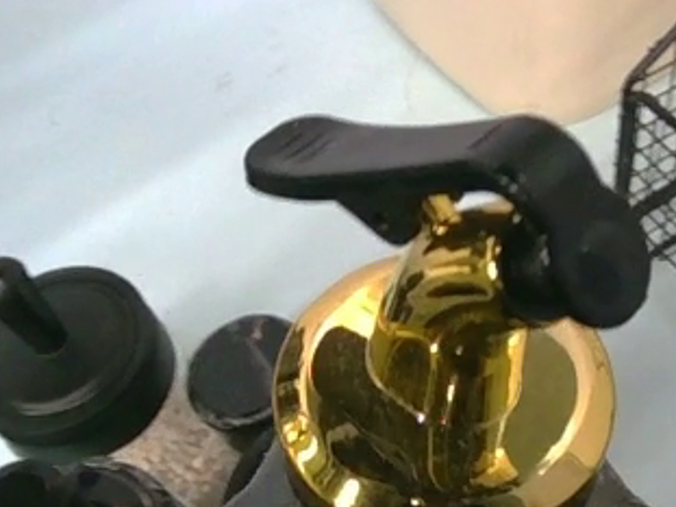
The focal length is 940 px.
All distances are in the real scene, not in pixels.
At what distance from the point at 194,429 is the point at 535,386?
0.681ft

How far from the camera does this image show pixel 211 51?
1.795ft

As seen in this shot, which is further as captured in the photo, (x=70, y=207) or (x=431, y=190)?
(x=70, y=207)

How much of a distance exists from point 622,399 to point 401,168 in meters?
0.325

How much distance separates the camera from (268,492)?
0.350 feet

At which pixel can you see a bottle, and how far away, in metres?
(442,379), 0.088 metres

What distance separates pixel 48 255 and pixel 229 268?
9.4cm

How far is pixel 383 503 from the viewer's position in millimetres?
94

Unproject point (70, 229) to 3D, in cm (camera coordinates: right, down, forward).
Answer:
(-13.1, -1.1, 48.6)

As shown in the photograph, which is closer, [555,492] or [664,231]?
[555,492]

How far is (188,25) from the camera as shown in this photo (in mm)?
565

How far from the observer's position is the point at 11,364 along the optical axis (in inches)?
11.80

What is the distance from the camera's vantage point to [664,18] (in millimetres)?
421

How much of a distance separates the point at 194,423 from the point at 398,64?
279 mm

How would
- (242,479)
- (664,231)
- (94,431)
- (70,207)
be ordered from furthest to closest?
(70,207) → (664,231) → (94,431) → (242,479)

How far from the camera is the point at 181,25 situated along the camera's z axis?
0.566 m

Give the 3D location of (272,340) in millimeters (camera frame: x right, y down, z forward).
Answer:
(-19, 27, 291)

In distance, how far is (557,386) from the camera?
9.7 cm
